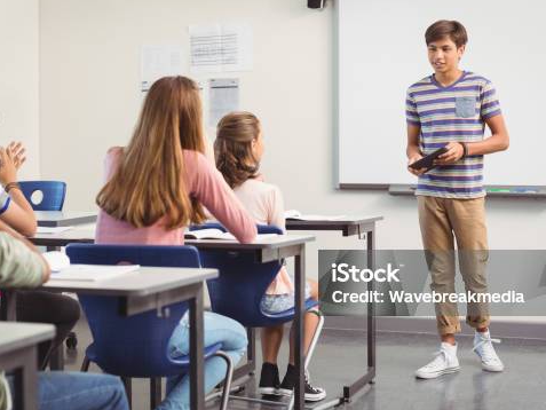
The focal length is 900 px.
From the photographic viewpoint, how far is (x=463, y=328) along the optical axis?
5.31 metres

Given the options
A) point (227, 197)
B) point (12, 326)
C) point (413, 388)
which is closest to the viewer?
point (12, 326)

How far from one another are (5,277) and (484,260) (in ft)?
9.86

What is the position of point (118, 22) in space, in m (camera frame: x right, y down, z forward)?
(-1.02, -1.20, 5.91)

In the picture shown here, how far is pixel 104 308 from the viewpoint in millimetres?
2478

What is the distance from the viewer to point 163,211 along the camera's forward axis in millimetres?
2588

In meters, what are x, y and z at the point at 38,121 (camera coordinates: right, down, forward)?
(-1.60, -0.56, 6.09)

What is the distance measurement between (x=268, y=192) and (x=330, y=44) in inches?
87.7

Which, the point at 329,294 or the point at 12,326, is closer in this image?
the point at 12,326

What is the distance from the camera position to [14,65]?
19.1 ft

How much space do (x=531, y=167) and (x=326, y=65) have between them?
135 cm

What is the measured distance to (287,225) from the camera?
403cm

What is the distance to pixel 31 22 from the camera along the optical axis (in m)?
5.99

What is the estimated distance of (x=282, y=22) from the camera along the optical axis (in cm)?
555

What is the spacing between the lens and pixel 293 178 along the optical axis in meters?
5.60

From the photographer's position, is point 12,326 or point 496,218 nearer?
point 12,326

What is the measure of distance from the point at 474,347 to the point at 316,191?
5.13 ft

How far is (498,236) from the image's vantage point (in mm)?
5281

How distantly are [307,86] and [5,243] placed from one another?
402 cm

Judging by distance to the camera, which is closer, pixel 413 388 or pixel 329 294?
pixel 413 388

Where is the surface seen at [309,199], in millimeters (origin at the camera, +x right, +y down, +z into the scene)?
(226, -32, 5580)

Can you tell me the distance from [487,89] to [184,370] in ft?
7.61

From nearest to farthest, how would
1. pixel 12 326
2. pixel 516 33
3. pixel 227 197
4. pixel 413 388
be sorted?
pixel 12 326, pixel 227 197, pixel 413 388, pixel 516 33
